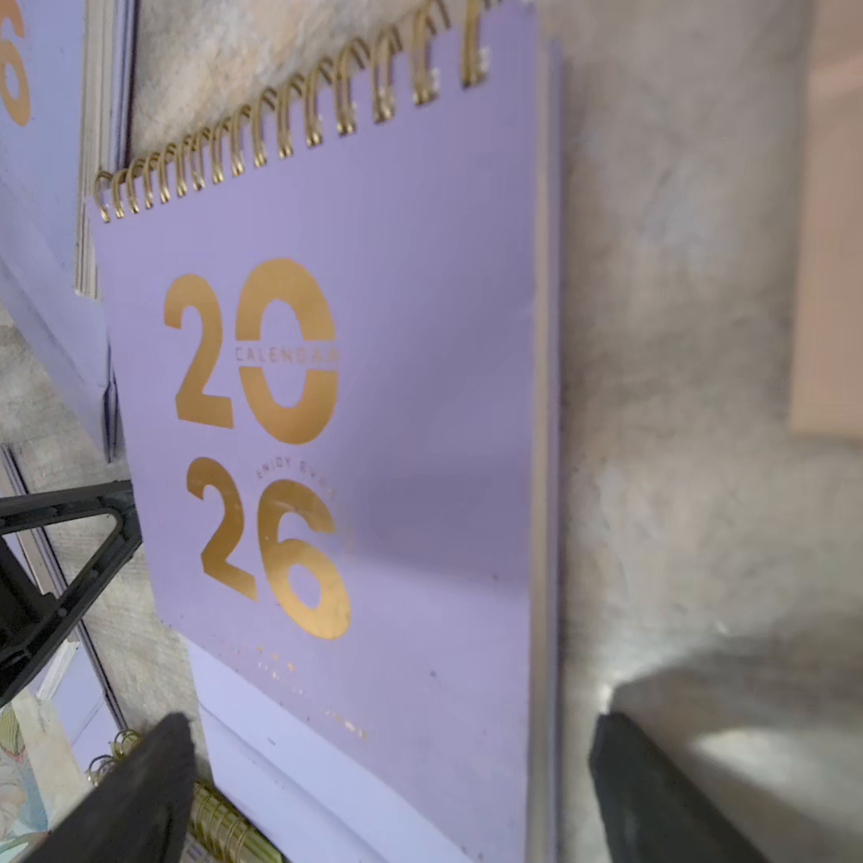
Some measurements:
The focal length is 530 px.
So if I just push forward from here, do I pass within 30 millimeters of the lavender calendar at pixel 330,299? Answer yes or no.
No
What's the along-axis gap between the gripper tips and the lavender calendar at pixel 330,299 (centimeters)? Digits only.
4.3
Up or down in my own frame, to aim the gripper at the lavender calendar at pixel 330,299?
up
